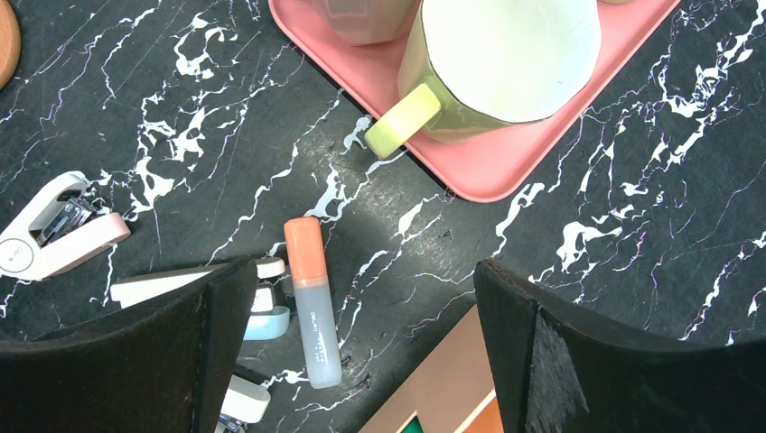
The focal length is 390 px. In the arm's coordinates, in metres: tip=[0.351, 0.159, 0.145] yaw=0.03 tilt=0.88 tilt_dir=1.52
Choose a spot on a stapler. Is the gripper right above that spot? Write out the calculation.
Stapler: pixel (57, 234)
Going straight down, the gripper lands at: (351, 245)
Offset right in the picture ≈ -0.181 m
Offset up in the picture ≈ 0.010 m
Picture right, in the arm's axes = (cos(yaw), sin(yaw)) = (cos(0.03), sin(0.03)) = (1.000, 0.030)
Picture up, in the arm's axes = (-sin(yaw), cos(yaw)) = (-0.030, 1.000)
Move = offset right × picture right + offset up × picture up = -0.181 × (1.000, 0.030) + 0.010 × (-0.030, 1.000) = (-0.181, 0.005) m
New position = tip + move = (0.351, 0.159) + (-0.181, 0.005) = (0.170, 0.164) m
Length of the move = √((-0.181)² + 0.005²) = 0.181 m
Lined up (within 0.02 m)? 0.181 ≥ 0.02, so no
